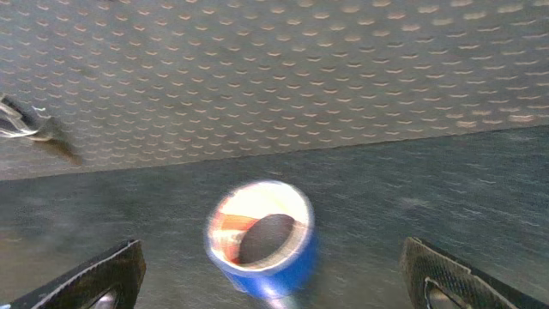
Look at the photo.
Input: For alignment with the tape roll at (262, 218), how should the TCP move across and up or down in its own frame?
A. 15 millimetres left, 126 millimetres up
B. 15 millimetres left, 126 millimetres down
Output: B
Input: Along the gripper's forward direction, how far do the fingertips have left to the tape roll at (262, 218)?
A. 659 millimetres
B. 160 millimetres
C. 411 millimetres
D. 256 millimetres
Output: B
